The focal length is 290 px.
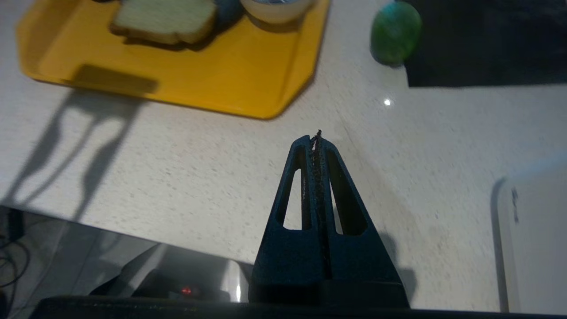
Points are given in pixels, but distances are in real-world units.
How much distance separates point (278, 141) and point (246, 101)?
71mm

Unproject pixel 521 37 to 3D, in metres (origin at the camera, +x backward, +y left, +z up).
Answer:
(-0.403, -0.333, 0.173)

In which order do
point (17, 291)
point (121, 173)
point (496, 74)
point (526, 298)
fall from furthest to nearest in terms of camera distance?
point (17, 291), point (496, 74), point (121, 173), point (526, 298)

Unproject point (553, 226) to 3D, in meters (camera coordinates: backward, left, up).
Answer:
(-0.226, -0.212, -0.053)

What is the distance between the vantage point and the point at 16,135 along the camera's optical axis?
1.205ft

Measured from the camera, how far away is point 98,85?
38.2 cm

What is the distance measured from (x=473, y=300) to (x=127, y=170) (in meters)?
0.405

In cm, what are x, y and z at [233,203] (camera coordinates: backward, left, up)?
(-32.7, 6.0, -4.9)

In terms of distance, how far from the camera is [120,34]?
39.4 centimetres

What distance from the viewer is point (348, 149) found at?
348 mm

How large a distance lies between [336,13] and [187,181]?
32.6 centimetres

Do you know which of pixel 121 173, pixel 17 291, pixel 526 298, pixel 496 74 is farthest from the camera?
pixel 17 291

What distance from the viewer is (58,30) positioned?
429 millimetres

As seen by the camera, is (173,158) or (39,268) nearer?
(173,158)

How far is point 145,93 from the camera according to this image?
0.374 meters

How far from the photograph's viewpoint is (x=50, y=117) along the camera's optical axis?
376 mm

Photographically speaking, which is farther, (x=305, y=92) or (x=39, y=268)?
(x=39, y=268)

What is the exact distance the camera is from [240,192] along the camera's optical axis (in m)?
0.331

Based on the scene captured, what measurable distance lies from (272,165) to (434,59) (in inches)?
10.61

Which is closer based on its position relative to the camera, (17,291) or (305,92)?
(305,92)

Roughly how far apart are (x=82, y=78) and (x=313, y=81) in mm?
324

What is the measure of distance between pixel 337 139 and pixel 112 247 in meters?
1.130

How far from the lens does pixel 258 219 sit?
321 mm
